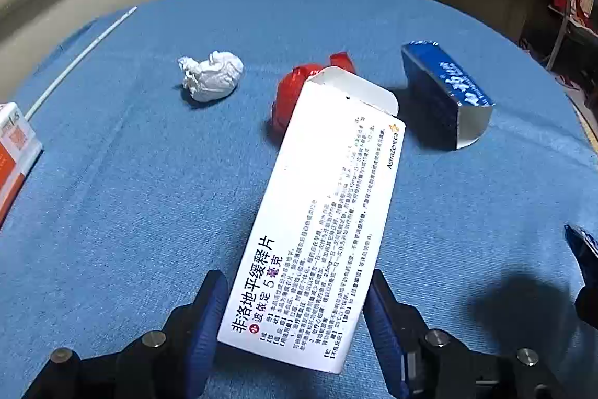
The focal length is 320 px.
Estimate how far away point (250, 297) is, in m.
0.10
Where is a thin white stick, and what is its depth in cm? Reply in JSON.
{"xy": [79, 58], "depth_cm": 39.9}
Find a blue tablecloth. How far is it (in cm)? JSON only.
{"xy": [135, 203], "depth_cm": 22.6}
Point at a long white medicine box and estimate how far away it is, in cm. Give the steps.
Position in the image: (323, 213)
Edge pixels: (262, 200), (382, 238)
Span in the image = sqrt((382 - 262)**2 + (238 - 200)**2) = 126 px
True span ~ 4.5 cm
Distance = focal length * true span / span in the image = 320 * 4.5 / 126 = 11.4 cm
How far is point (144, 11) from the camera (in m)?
0.51
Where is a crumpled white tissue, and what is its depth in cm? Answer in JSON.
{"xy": [211, 76], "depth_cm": 26.9}
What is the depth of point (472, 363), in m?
0.06
